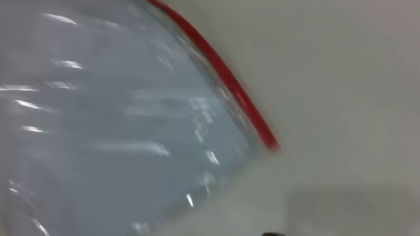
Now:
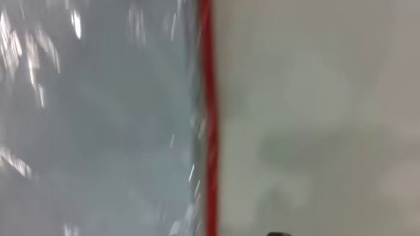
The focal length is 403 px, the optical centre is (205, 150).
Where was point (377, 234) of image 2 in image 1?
[336, 124]
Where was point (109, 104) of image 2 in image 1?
[89, 69]
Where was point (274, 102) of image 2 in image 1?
[225, 36]
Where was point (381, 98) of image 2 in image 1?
[310, 12]
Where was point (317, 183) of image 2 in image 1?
[276, 94]
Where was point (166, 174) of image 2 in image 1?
[147, 116]
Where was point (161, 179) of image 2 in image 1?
[144, 121]
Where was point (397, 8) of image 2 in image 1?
out of view
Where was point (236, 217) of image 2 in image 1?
[214, 138]
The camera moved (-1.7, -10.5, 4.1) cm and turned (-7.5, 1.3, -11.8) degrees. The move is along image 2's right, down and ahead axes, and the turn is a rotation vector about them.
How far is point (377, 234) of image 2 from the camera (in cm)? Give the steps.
Same point in image 1: (336, 124)
Lens distortion: small
With the camera's turn undone = (336, 124) rotated by (7.5, -1.3, 11.8) degrees = (336, 98)
Parallax in y = 98 - 234 = -136 px
Pixels from centre = 98 - 150 = -52 px
Depth = (focal length · move down - pixels from centre · move ahead) / parallax = (403 · (-10.5) - (-52) · 4.1) / (-136) = (-4231.5 - (-213.2)) / (-136) = -4018.3 / (-136) = 29.5 cm
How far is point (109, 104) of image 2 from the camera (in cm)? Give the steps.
Same point in image 1: (89, 69)
Lens distortion: small
With the camera's turn undone = (89, 69) rotated by (7.5, -1.3, 11.8) degrees = (100, -13)
Parallax in y = -13 - 104 = -117 px
Pixels from centre = -13 - 150 = -163 px
Depth = (focal length · move down - pixels from centre · move ahead) / parallax = (403 · (-10.5) - (-163) · 4.1) / (-117) = (-4231.5 - (-668.3)) / (-117) = -3563.2 / (-117) = 30.5 cm
